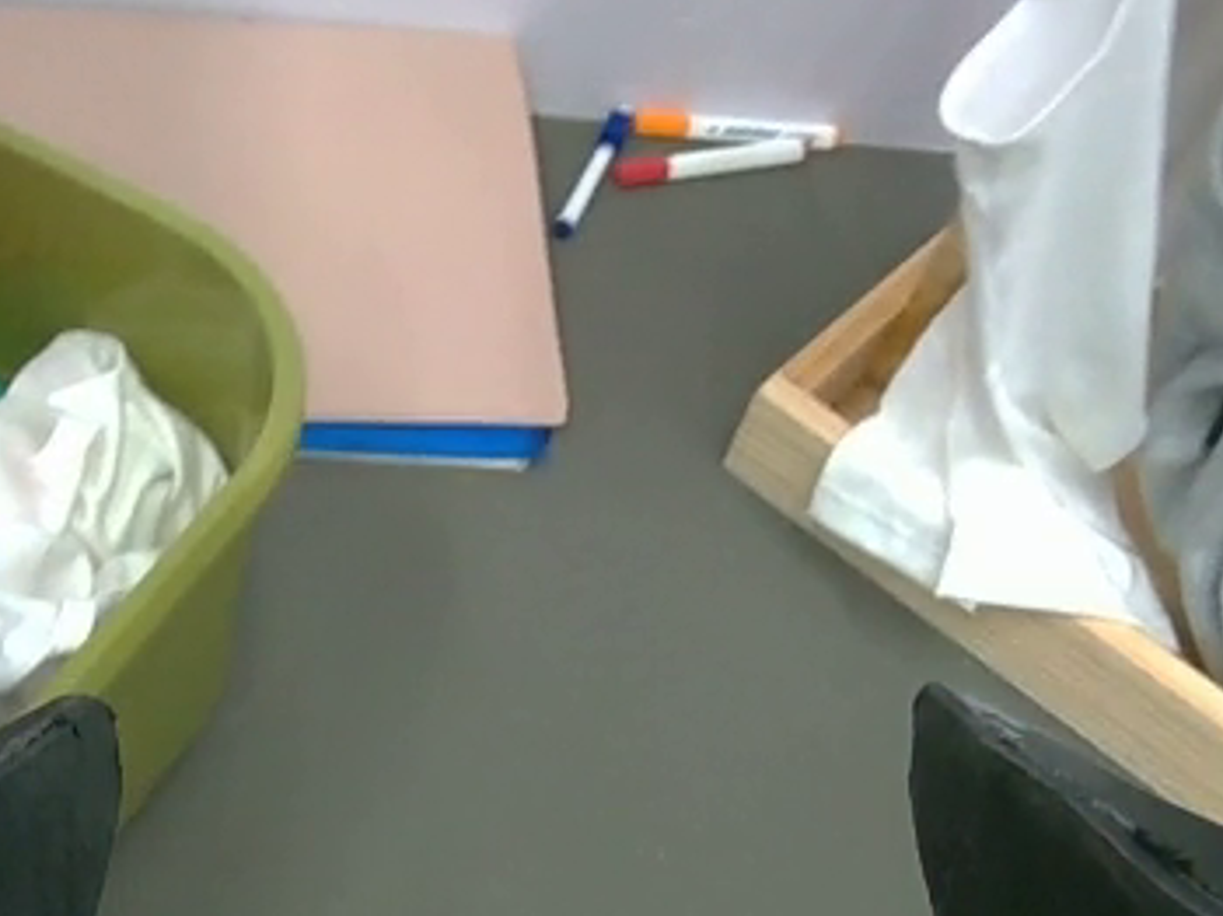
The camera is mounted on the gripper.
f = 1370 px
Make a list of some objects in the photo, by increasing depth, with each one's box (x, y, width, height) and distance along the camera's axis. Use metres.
whiteboard marker: [612, 140, 199, 49], 0.743 m
whiteboard marker: [632, 108, 210, 42], 0.748 m

